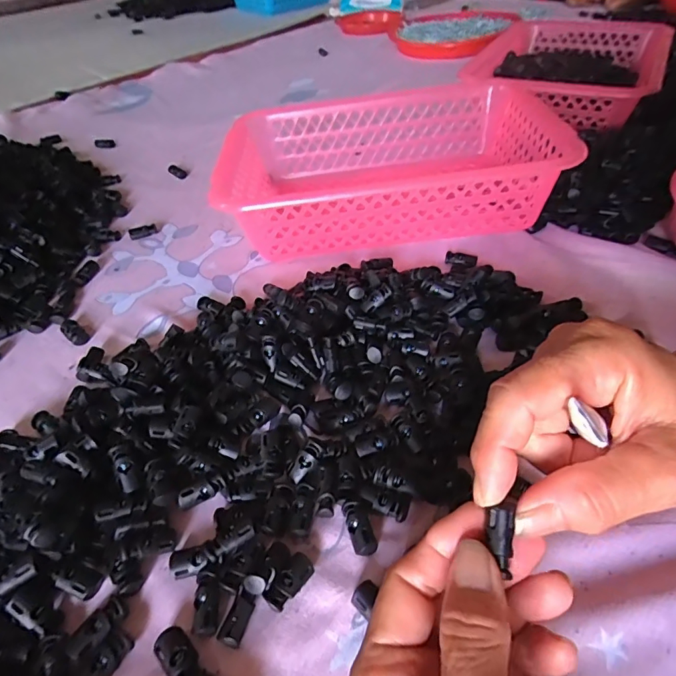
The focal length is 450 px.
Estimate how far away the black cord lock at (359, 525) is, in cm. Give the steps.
Edges: (350, 500), (368, 556)
Real size ≈ 3.1 cm
Size in the image = √((368 - 350)² + (556 - 500)²) = 59 px
Distance = focal length · real size / size in the image = 450 · 3.1 / 59 = 23.6 cm
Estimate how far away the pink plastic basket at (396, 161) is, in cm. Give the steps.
Edges: (207, 195), (587, 147)
Real size ≈ 38.7 cm
Size in the image = √((587 - 207)² + (195 - 147)²) = 383 px
Distance = focal length · real size / size in the image = 450 · 38.7 / 383 = 45.5 cm
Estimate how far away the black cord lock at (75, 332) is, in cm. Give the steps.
Edges: (62, 321), (86, 343)
Real size ≈ 2.7 cm
Size in the image = √((86 - 62)² + (343 - 321)²) = 33 px
Distance = focal length · real size / size in the image = 450 · 2.7 / 33 = 36.8 cm
